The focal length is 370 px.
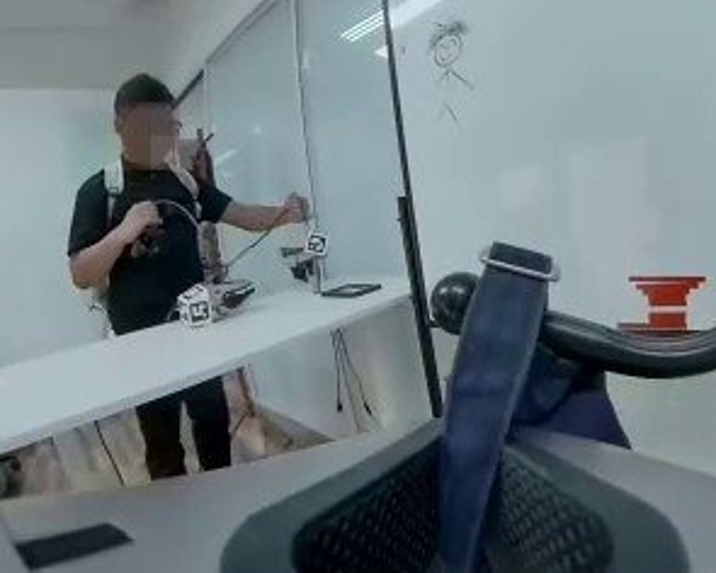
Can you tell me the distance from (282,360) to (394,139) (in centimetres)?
132.1

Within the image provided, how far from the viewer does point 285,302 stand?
1136 mm

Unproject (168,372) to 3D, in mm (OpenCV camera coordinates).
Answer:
(-325, 147, 632)

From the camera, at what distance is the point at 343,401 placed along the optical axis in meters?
1.61

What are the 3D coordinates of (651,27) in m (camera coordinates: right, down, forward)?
(0.438, -0.415, 0.371)

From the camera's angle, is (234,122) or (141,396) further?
(234,122)

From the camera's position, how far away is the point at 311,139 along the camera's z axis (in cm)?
158.6

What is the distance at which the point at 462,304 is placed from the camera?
0.12 metres

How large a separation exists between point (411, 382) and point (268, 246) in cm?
116.5

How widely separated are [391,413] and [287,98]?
4.840ft

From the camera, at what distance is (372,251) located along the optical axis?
1425 millimetres

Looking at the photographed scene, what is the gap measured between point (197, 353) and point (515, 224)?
664 millimetres

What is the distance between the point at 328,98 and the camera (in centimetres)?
145.4

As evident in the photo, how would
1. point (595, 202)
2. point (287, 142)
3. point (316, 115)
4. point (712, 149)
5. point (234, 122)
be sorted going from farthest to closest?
1. point (234, 122)
2. point (287, 142)
3. point (316, 115)
4. point (595, 202)
5. point (712, 149)

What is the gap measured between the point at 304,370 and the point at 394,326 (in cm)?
80.0

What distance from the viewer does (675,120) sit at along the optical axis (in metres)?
0.39

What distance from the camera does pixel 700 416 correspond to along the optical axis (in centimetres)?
61.0

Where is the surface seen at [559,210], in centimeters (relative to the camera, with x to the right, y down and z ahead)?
(35.4, -13.6, 57.6)

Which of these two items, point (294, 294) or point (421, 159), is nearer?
point (421, 159)

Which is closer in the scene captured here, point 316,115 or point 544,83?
point 544,83

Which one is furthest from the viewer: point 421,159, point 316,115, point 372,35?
point 316,115

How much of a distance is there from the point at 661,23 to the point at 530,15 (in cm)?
24.6

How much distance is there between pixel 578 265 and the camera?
1.871ft
